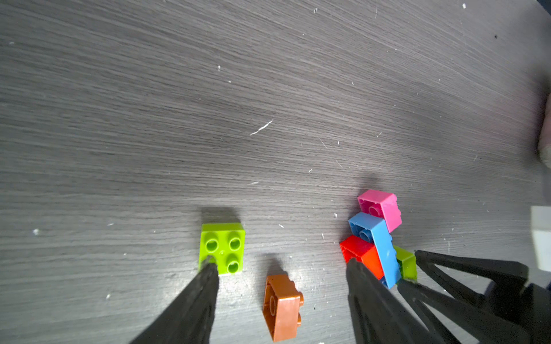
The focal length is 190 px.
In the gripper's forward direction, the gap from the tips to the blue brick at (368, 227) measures 3 in.
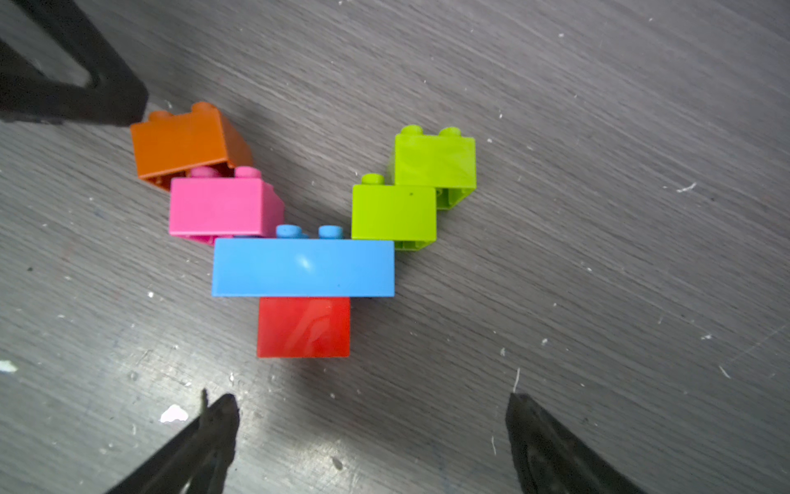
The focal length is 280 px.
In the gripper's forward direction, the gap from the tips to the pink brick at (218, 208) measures 1 in.
